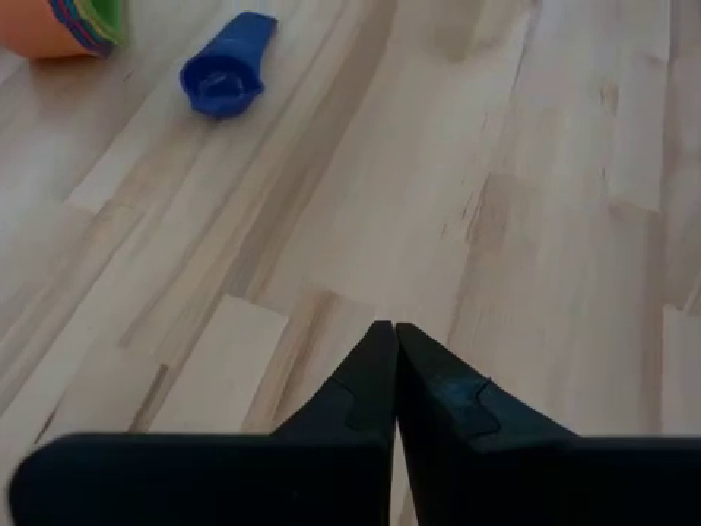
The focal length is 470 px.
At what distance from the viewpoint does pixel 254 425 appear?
0.254 metres

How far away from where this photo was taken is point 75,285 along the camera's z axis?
277mm

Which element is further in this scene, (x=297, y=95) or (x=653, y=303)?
(x=297, y=95)

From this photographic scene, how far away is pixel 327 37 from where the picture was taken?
0.400 meters

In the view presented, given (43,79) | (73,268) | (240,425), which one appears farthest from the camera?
(43,79)

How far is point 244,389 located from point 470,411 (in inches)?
8.48

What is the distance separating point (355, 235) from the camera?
0.315 meters

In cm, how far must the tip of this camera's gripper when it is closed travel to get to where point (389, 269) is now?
19.9

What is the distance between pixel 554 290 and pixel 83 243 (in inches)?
11.89

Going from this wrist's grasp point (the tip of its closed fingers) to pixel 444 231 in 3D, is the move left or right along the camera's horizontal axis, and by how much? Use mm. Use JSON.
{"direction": "right", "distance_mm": 53}

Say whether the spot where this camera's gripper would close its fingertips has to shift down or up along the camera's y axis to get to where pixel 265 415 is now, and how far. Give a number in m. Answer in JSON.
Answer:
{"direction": "down", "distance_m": 0.063}

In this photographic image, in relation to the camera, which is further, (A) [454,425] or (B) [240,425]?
(B) [240,425]

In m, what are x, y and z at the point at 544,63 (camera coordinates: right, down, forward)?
(0.174, -0.179, 0.420)

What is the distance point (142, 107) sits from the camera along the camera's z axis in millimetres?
343

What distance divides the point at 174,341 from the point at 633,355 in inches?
11.18

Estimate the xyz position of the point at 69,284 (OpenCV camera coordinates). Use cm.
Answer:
(-16.4, 1.2, 27.7)

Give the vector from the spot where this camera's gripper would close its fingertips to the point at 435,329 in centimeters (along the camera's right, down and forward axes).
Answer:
(4.1, 2.1, 18.2)

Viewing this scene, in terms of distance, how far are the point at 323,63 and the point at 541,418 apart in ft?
1.223

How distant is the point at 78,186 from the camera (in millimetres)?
307

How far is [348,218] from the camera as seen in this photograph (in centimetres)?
32.1

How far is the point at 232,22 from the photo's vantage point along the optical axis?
37.5 cm

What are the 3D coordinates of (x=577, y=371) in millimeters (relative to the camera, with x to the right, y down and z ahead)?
(142, 68, 290)

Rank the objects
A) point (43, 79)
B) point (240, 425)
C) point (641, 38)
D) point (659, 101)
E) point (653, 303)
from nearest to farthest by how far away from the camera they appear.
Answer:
point (240, 425)
point (653, 303)
point (43, 79)
point (659, 101)
point (641, 38)

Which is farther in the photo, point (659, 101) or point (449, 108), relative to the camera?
point (659, 101)

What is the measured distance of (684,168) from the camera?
1.254 ft

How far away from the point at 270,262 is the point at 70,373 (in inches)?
4.92

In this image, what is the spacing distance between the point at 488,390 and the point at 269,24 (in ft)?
1.277
